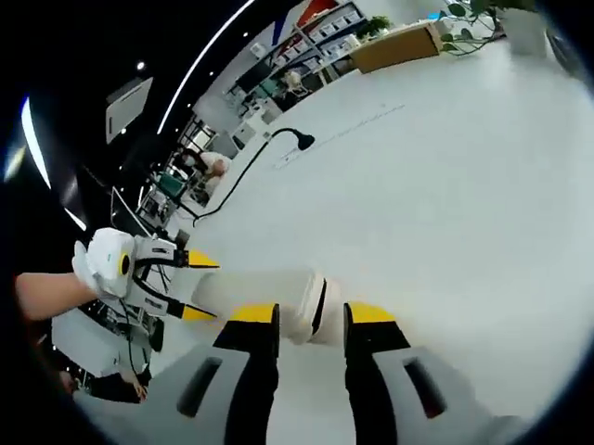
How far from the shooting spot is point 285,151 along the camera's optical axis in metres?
0.445

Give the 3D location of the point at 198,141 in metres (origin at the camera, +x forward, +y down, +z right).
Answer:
(5.141, -2.334, -3.399)

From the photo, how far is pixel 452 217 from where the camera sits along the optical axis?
0.118 meters

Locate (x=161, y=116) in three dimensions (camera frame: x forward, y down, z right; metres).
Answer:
(3.729, -2.722, -3.982)

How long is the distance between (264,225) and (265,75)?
4304 millimetres

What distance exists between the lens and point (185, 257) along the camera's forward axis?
0.227 meters

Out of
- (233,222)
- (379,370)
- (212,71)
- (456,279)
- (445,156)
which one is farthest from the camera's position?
(212,71)

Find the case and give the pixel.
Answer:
(251, 287)

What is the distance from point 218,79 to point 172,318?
6357 mm

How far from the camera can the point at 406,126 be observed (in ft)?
0.710

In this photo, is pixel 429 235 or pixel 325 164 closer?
pixel 429 235

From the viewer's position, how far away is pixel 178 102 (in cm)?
396.6

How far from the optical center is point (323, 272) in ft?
0.555

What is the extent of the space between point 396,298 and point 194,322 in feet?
1.066

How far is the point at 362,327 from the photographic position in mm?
77

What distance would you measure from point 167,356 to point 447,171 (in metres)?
0.575

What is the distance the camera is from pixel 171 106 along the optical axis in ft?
12.259

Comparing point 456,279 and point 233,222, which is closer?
point 456,279
